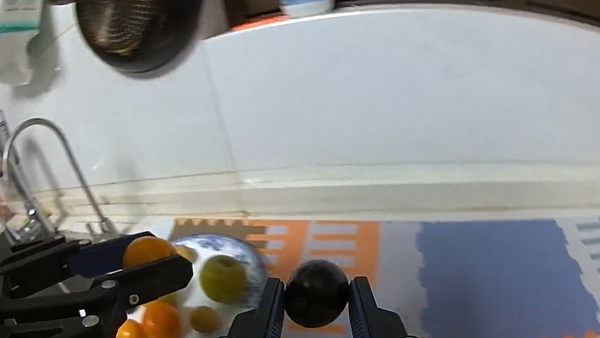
Operator: If the image is rotated 180 degrees, which side of the dark round fruit at pixel column 315, row 297 does the orange at pixel column 161, row 321 end up on: left or right?
A: right
B: left
Robot: A
Operator: If this photo were flipped top to bottom, would the dark round fruit at pixel column 315, row 297 appear to the left or right of the green fruit at pixel column 223, row 277?
A: right
B: left
Robot: A
Operator: If the camera's view of one object were obstructed by the other after lining them up, which would be getting obstructed, the dark round fruit at pixel column 315, row 297 or the yellow fruit at pixel column 203, row 318?
A: the dark round fruit
B: the yellow fruit
Robot: B
Operator: Suppose scene points in front of the lens get negative z values. Which object's z is the minimum of the two, the yellow fruit at pixel column 203, row 318 or the dark round fruit at pixel column 315, row 297?
A: the dark round fruit
B: the yellow fruit
Robot: B
